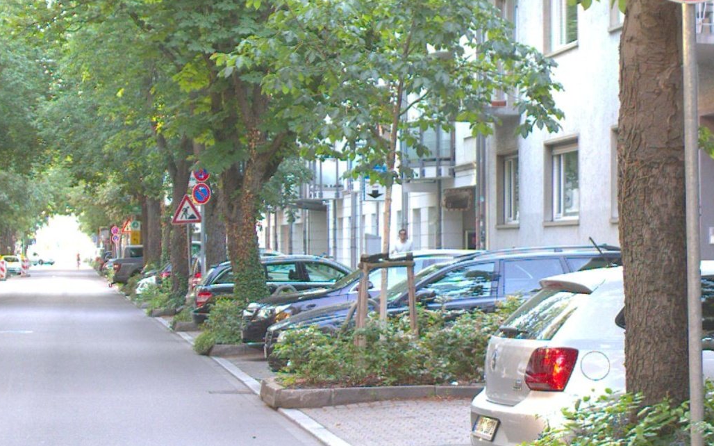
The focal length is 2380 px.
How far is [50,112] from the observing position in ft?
247

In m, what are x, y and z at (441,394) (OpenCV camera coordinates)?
(0.84, 1.69, 23.63)

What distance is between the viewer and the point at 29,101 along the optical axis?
249 ft

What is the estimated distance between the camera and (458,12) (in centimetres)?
2379

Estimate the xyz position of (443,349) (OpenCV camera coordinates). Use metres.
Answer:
(0.88, 1.28, 24.17)

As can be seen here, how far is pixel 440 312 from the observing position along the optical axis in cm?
2600

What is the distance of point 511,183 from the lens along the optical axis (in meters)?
50.3

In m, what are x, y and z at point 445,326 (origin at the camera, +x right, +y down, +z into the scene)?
(0.97, 1.12, 26.09)

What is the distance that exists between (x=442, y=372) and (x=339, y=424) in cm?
306

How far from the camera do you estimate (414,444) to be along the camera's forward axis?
19200mm

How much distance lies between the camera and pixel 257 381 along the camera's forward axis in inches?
1130

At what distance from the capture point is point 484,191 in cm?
5581

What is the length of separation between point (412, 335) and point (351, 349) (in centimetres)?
63

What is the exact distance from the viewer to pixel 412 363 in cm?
2416

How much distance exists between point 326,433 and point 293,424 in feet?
2.65
